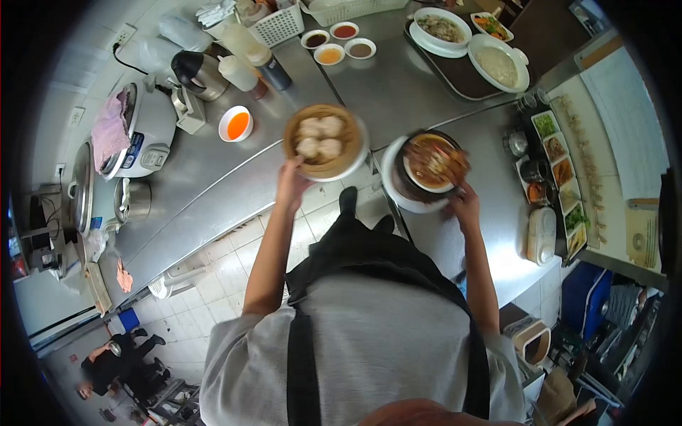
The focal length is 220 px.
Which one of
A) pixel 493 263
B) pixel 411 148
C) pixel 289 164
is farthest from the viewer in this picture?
pixel 493 263

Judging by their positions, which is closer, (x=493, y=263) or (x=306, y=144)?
(x=306, y=144)

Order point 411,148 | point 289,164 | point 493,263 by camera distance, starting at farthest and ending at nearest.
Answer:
point 493,263 > point 289,164 > point 411,148

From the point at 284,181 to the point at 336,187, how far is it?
2.968ft

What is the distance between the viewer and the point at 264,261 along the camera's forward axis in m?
0.404

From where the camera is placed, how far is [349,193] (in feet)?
4.187

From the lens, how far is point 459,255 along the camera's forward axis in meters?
0.509

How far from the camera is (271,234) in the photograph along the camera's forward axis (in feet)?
1.372

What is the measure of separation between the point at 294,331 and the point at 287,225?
0.877 ft

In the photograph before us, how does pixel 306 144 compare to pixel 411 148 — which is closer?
pixel 411 148

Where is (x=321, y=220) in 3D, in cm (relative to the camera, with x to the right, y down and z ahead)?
(-13.2, -1.2, 136.9)

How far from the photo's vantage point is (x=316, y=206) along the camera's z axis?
135.2 centimetres

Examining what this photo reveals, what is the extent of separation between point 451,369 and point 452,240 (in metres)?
0.397

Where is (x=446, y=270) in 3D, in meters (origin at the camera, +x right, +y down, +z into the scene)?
(0.269, 0.124, 0.513)

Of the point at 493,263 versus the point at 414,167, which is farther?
the point at 493,263

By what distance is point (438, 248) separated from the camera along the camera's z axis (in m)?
0.510

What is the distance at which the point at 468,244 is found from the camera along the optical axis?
16.22 inches

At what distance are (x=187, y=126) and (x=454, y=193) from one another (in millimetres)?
810

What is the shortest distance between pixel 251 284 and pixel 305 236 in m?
1.000

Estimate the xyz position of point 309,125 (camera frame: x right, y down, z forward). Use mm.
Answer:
(-70, -208, 430)

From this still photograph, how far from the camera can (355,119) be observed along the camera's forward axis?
436 mm

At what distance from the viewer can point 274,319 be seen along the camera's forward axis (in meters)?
0.216

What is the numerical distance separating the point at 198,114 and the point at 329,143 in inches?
18.87
